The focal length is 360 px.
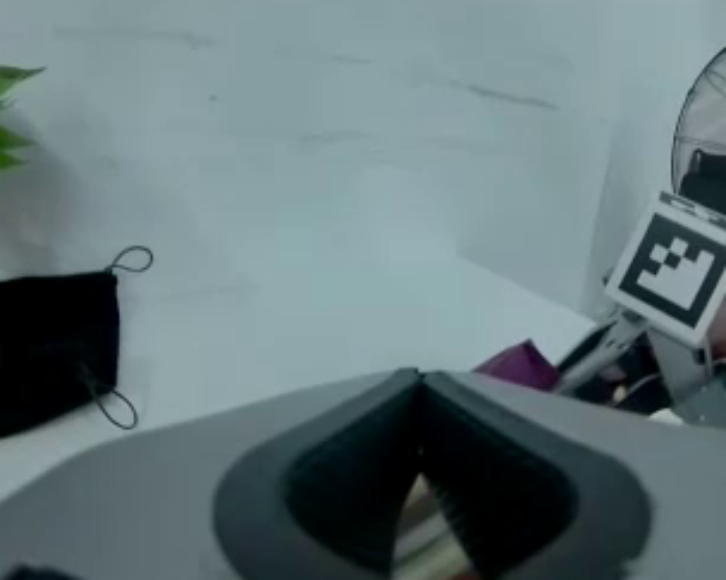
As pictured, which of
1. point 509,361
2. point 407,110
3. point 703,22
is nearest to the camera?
point 509,361

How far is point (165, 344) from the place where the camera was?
37.6 cm

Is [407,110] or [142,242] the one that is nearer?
[142,242]

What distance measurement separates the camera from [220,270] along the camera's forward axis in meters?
0.478

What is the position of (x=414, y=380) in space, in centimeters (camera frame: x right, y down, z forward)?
(1.4, 2.7, 10.6)

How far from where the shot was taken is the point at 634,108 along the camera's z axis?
813mm

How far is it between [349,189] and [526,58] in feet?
1.459

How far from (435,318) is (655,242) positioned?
30.7 centimetres

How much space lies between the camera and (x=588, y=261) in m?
0.970

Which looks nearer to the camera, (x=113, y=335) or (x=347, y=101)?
(x=113, y=335)

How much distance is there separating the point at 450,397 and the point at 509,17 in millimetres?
690

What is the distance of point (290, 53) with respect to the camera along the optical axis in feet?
1.257

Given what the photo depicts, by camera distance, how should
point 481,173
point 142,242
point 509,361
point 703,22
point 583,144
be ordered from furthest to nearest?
point 703,22 > point 583,144 > point 481,173 > point 142,242 > point 509,361

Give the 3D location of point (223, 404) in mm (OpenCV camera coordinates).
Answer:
(-120, 100, 314)

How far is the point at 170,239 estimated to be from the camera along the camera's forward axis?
1.414 feet

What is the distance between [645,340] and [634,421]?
0.491ft

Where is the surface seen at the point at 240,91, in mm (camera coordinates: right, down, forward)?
(-156, -227, 383)

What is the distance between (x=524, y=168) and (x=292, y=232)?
1.612ft

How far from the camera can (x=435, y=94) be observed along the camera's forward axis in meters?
0.497

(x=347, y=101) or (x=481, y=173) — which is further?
(x=481, y=173)

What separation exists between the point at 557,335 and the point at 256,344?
1.153 feet

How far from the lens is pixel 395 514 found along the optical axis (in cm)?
10.8

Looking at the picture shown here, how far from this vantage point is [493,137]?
590mm
